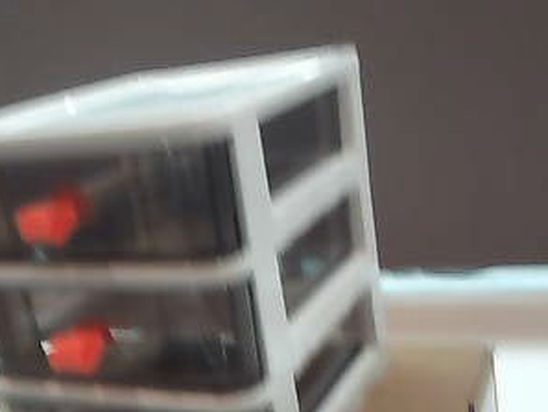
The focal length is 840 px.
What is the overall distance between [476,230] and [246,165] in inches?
19.28

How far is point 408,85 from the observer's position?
0.726 metres

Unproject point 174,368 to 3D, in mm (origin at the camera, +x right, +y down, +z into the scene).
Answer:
(-38, 62, 315)

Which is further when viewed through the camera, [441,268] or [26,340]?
[441,268]

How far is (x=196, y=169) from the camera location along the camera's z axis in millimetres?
290

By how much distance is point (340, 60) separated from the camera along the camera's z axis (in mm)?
384

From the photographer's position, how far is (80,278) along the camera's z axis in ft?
1.033

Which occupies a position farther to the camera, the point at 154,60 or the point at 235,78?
the point at 154,60

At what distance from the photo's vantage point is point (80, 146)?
0.985ft

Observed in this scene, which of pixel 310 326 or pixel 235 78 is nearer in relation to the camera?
pixel 310 326

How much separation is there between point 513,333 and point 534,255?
0.276 feet

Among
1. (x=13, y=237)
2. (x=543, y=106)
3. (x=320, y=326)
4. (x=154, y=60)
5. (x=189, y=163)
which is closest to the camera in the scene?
(x=189, y=163)

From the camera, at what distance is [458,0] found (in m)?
0.694

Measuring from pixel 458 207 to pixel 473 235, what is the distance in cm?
2.8

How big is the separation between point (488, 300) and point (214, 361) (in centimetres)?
49.9

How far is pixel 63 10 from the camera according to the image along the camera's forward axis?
80.8 centimetres

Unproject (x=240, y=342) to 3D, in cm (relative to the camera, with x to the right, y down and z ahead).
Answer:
(-1.2, 5.0, 30.3)

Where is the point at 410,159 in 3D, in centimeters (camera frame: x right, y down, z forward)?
(11.8, -3.9, 74.4)

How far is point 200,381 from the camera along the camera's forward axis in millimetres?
310

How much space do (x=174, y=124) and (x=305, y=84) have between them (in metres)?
0.082

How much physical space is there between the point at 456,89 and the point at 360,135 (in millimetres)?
328

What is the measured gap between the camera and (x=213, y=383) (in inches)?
12.13

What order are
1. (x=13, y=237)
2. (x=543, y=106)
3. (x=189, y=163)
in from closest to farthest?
(x=189, y=163)
(x=13, y=237)
(x=543, y=106)
